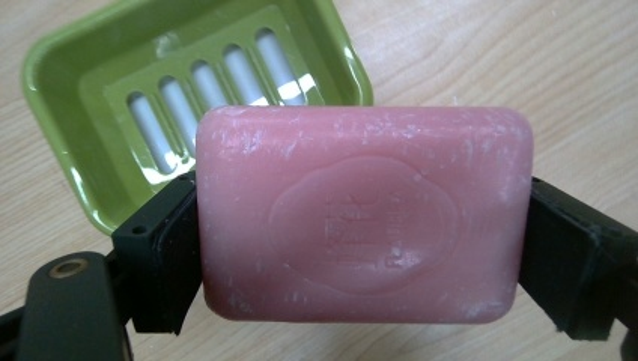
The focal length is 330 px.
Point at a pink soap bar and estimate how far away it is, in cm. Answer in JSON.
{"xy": [361, 200], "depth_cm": 6.8}
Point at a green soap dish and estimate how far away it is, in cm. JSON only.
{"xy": [160, 59], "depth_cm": 15.5}
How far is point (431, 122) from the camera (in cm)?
6.7
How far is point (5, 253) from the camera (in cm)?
17.1
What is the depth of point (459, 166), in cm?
6.7
